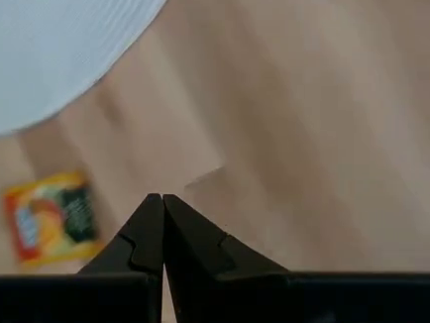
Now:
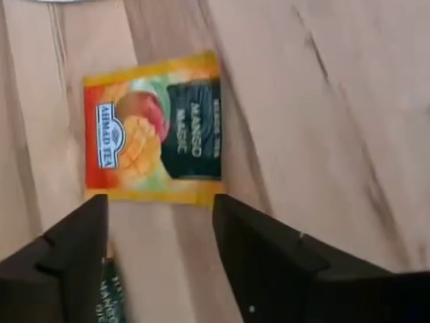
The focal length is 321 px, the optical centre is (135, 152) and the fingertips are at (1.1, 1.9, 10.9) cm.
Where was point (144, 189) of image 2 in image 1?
[58, 254]
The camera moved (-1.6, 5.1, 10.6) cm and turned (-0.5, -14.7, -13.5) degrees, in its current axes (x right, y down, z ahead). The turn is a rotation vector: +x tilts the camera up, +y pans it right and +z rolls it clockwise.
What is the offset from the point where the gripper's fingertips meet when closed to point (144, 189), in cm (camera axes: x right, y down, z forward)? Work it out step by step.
Match in image 1: (58, 254)
Lens distortion: small
Without the rotation = (58, 254) rotated by (0.5, 14.7, 13.5) degrees = (121, 237)
Shift in y = 237 - 189 = 48 px
Pixels from centre = 237 - 152 = 85 px
Depth = (focal length × move down - pixels from centre × move ahead) / shift = (321 × 5.1 - 85 × 10.6) / 48 = (1637.1 - 901) / 48 = 736.1 / 48 = 15.3 cm
Right of the camera = (x - centre x) × depth / focal length = (144 - 135) × 15.3 / 321 = 0.4 cm
Down from the camera = (y - centre y) × depth / focal length = (189 - 152) × 15.3 / 321 = 1.8 cm
Offset = (right, down, depth) - fingertips = (0.4, 1.8, 15.3) - (1.1, 1.9, 10.9) = (-0.7, -0.1, 4.4) cm
If I closed now, would that point be between the fingertips? no
